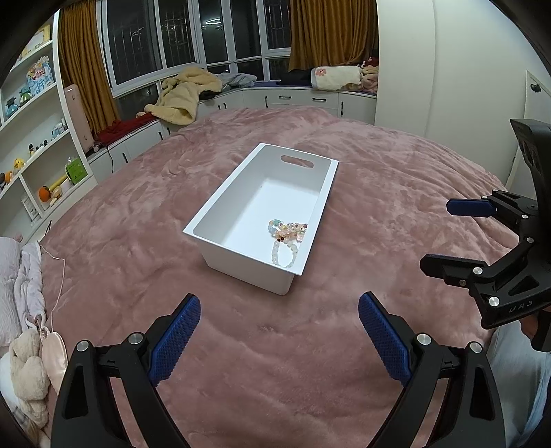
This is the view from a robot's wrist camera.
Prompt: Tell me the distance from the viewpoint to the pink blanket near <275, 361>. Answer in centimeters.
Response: 27.3 centimeters

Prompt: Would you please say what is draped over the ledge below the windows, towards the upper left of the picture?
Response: It is a beige or tan piece of soft fabric, like a blanket or a garment.

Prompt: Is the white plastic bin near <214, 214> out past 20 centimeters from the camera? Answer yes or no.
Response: yes

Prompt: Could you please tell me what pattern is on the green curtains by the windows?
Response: The curtains are golden brown and look plain, not green.

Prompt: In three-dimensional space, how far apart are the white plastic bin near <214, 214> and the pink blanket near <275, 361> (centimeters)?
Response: 25.6 centimeters

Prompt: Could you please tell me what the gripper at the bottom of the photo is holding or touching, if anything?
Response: The gripper at the bottom isn't holding anything; its jaws are open and empty.

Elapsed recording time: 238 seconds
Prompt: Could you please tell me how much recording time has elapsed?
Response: 238 seconds

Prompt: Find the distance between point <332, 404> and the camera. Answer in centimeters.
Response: 22.4 centimeters

